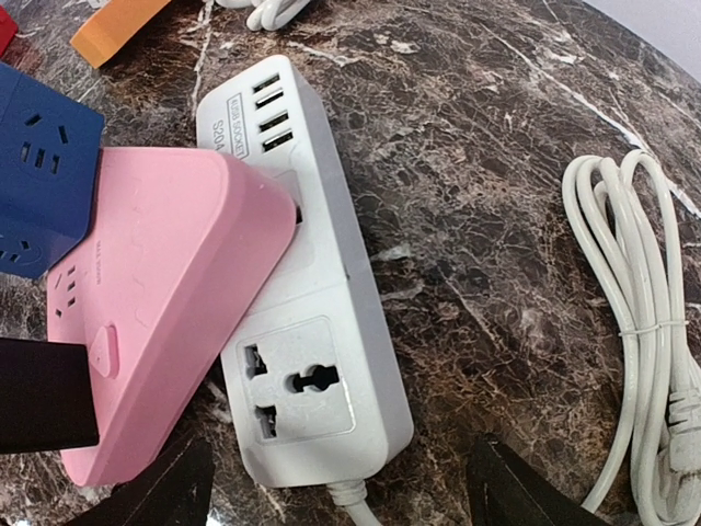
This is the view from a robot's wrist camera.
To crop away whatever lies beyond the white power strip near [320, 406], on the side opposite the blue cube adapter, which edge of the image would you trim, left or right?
Right.
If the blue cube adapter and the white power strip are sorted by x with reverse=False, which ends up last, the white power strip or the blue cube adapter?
The white power strip.
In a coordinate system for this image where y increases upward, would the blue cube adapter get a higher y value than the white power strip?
Yes.
